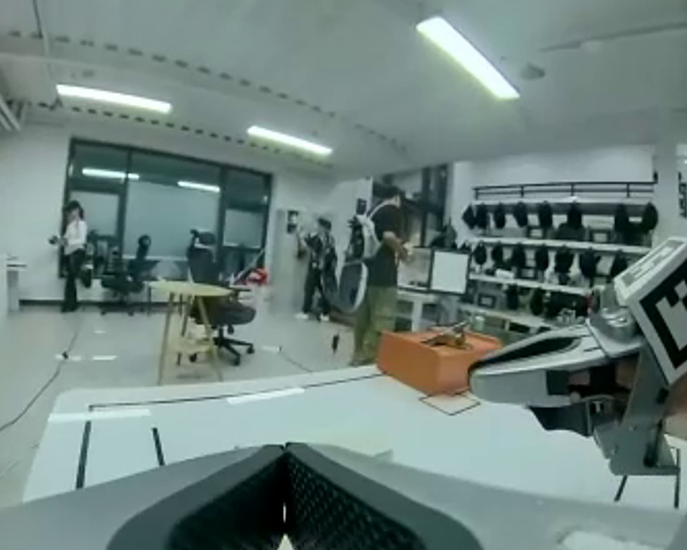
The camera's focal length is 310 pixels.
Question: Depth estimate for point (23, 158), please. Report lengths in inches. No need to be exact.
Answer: 109 in.

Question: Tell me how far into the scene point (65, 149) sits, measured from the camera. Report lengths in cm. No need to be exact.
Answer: 320 cm.

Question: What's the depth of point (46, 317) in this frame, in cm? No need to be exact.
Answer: 269 cm.

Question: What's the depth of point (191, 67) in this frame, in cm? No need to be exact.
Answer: 264 cm.

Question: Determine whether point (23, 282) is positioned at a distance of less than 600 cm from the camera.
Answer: Yes.

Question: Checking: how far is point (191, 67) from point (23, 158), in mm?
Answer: 2813 mm.

